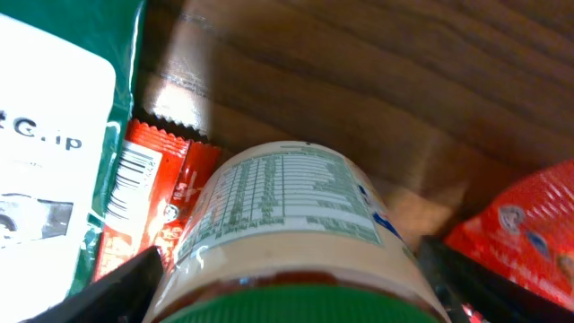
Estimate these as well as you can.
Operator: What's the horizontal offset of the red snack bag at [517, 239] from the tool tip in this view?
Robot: 71 millimetres right
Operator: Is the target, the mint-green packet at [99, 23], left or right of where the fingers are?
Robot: Left
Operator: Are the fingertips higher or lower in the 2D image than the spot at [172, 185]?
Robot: Lower
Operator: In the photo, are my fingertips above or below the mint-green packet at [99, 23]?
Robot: Below
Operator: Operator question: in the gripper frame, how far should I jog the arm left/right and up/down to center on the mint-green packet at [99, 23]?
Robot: 46 millimetres left and 72 millimetres up
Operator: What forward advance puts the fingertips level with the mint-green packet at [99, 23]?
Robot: Approx. 7 millimetres
